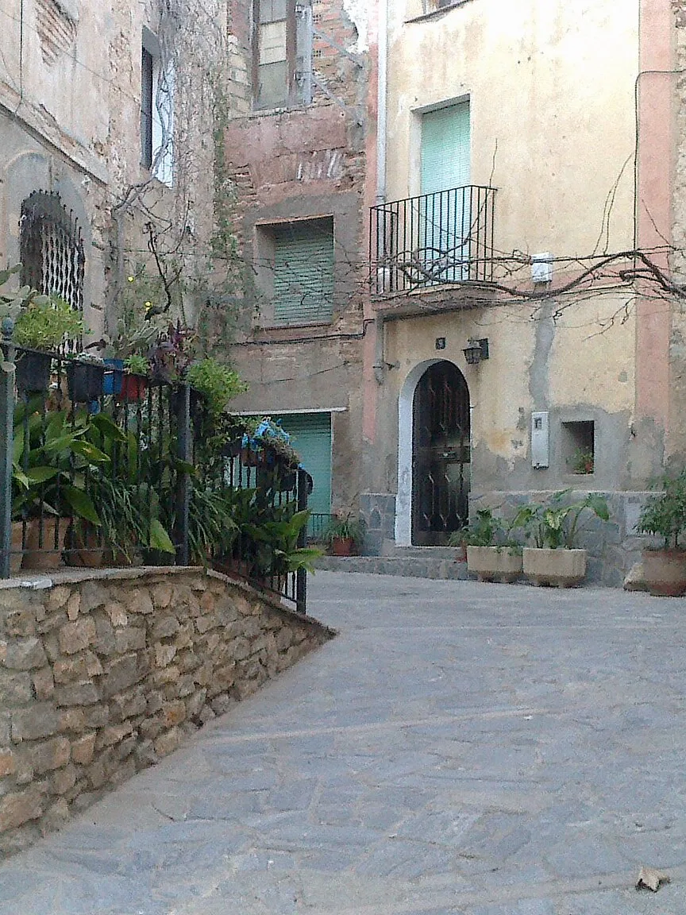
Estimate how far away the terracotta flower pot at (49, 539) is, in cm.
514.8
